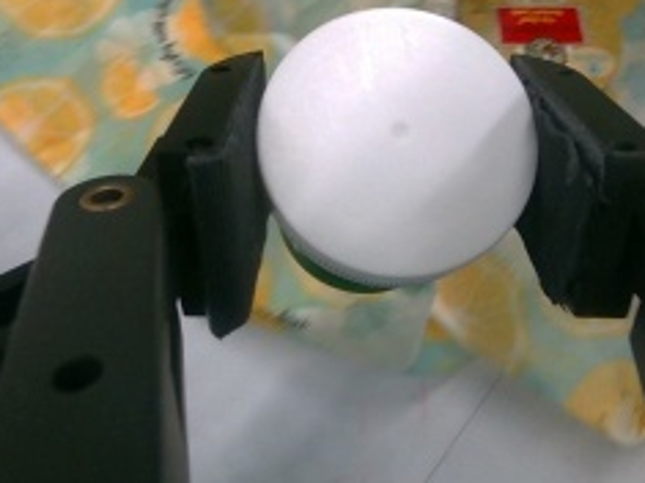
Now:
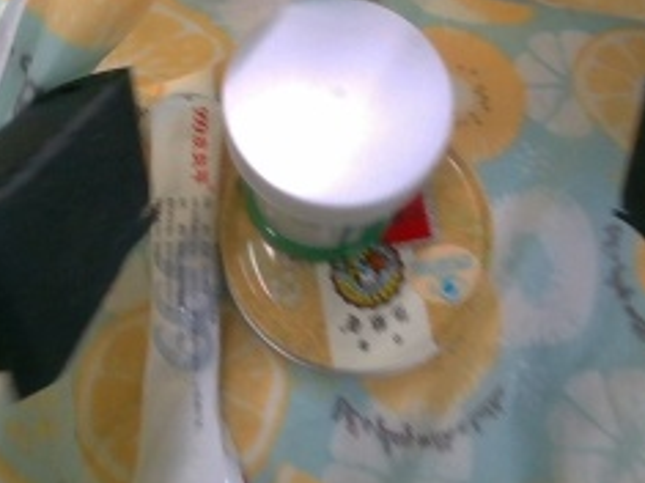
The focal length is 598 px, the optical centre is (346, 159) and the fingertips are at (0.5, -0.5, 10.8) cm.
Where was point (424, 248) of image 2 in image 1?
[578, 47]
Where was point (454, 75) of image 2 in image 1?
out of view
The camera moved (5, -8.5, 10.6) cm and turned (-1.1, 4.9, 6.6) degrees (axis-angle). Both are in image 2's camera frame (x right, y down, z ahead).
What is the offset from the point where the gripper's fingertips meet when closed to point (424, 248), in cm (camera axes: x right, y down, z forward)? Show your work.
Same point in image 1: (578, 47)
Lens distortion: small
Without the rotation = (578, 47) rotated by (1.1, -4.9, -6.6) degrees = (507, 16)
Disparity in y = 16 - 248 = -232 px
Pixels from centre = 16 - 159 = -143 px
Depth = (focal length × move down - pixels from centre × move ahead) / disparity = (598 × (-8.5) - (-143) × 10.6) / (-232) = (-5083 - (-1515.8)) / (-232) = -3567.2 / (-232) = 15.4 cm
Right of the camera = (x - centre x) × depth / focal length = (424 - 346) × 15.4 / 598 = 2.0 cm
Down from the camera = (y - centre y) × depth / focal length = (248 - 159) × 15.4 / 598 = 2.3 cm
From the fingertips = (right, down, depth) - fingertips = (2.0, 2.3, 15.4) - (0.5, -0.5, 10.8) = (1.5, 2.8, 4.6) cm
Between the fingers? no
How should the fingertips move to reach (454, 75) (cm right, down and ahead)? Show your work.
Same point in image 1: out of view, so can't triangulate
Depth ≈ 19.6 cm
Right of the camera = (x - centre x) × depth / focal length = (454 - 346) × 19.6 / 598 = 3.5 cm
Down from the camera = (y - centre y) × depth / focal length = (75 - 159) × 19.6 / 598 = -2.8 cm
From the fingertips = (right, down, depth) - fingertips = (3.5, -2.8, 19.6) - (0.5, -0.5, 10.8) = (3.0, -2.3, 8.8) cm
Between the fingers? no
